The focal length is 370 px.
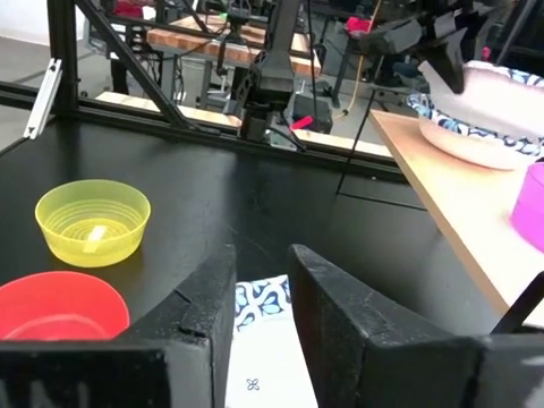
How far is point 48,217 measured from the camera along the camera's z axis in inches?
15.01

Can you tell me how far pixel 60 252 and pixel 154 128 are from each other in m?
0.41

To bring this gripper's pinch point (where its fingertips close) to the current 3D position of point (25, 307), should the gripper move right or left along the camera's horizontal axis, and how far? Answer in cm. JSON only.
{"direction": "left", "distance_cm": 20.2}

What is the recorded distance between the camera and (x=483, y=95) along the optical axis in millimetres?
384

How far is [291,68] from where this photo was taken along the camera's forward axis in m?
0.63

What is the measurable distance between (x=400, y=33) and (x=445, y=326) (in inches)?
12.07

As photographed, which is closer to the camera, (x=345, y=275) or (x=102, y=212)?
(x=345, y=275)

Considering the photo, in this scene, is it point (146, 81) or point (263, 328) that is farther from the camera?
point (146, 81)

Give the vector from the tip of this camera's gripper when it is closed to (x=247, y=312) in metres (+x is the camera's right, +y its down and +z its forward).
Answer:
(-0.021, 0.077, 0.217)

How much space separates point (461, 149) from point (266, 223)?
252 mm

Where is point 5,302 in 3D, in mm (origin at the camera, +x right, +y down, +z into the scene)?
(-211, 78, 266)

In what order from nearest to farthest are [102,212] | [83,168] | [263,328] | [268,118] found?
[263,328] < [102,212] < [83,168] < [268,118]

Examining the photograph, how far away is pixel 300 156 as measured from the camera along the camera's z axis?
0.73 meters

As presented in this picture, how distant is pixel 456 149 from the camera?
43.5 cm

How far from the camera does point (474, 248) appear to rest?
0.28 metres

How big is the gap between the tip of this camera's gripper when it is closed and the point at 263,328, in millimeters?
246

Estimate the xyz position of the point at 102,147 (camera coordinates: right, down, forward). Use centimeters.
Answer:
(-30.0, -10.0, 62.0)

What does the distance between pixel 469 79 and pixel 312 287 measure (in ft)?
1.25

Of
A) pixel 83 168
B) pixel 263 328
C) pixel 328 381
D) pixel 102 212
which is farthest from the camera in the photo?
pixel 83 168

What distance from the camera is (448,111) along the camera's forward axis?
0.42 m

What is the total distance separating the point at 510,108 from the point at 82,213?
0.47m

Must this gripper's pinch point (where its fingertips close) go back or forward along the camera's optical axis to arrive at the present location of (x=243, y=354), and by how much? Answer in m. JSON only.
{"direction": "forward", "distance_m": 0.204}

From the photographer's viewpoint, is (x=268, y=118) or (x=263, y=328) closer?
(x=263, y=328)

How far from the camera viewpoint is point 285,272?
17.16 inches

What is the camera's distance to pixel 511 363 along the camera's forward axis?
37mm

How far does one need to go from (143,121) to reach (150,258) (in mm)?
395

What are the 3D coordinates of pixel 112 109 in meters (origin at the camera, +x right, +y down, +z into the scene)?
(-0.336, -0.200, 0.742)
